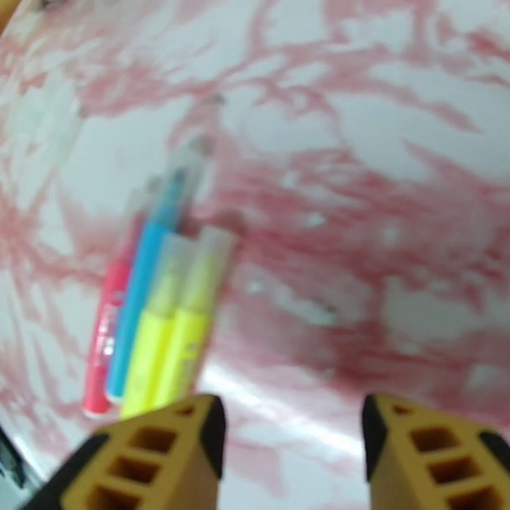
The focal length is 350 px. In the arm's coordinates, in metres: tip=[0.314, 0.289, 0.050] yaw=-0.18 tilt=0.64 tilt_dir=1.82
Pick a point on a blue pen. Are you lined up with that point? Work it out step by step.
Blue pen: at (187, 163)
Going straight down, the gripper lands at: (335, 376)
Error right in the image ~ -0.067 m
Error up in the image ~ 0.093 m
Image right, in the arm's axes = (cos(yaw), sin(yaw)) = (cos(-0.18), sin(-0.18)) = (0.984, -0.179)
Image up, in the arm's axes = (-sin(yaw), cos(yaw)) = (0.179, 0.984)
Move = error right * image right + error up * image up = -0.067 * (0.984, -0.179) + 0.093 * (0.179, 0.984) = (-0.049, 0.104) m
Goal = tip + move = (0.314, 0.289) + (-0.049, 0.104) = (0.265, 0.393) m
Distance to move = sqrt((-0.049)**2 + 0.104**2) = 0.115 m
Lined up (within 0.02 m)? 0.115 >= 0.02, so no
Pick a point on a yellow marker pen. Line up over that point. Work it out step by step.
Yellow marker pen: at (154, 326)
Going straight down, the gripper lands at: (335, 376)
Error right in the image ~ -0.075 m
Error up in the image ~ 0.018 m
Image right, in the arm's axes = (cos(yaw), sin(yaw)) = (cos(-0.18), sin(-0.18)) = (0.984, -0.179)
Image up, in the arm's axes = (-sin(yaw), cos(yaw)) = (0.179, 0.984)
Move = error right * image right + error up * image up = -0.075 * (0.984, -0.179) + 0.018 * (0.179, 0.984) = (-0.071, 0.031) m
Goal = tip + move = (0.314, 0.289) + (-0.071, 0.031) = (0.243, 0.320) m
Distance to move = sqrt((-0.071)**2 + 0.031**2) = 0.077 m
Already lined up (within 0.02 m)? 0.077 >= 0.02, so no
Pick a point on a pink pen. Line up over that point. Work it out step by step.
Pink pen: at (96, 404)
Going straight down, the gripper lands at: (335, 376)
Error right in the image ~ -0.128 m
Error up in the image ~ -0.033 m
Image right, in the arm's axes = (cos(yaw), sin(yaw)) = (cos(-0.18), sin(-0.18)) = (0.984, -0.179)
Image up, in the arm's axes = (-sin(yaw), cos(yaw)) = (0.179, 0.984)
Move = error right * image right + error up * image up = -0.128 * (0.984, -0.179) + (-0.033) * (0.179, 0.984) = (-0.132, -0.010) m
Goal = tip + move = (0.314, 0.289) + (-0.132, -0.010) = (0.182, 0.279) m
Distance to move = sqrt((-0.132)**2 + (-0.010)**2) = 0.132 m
Already lined up (within 0.02 m)? 0.132 >= 0.02, so no
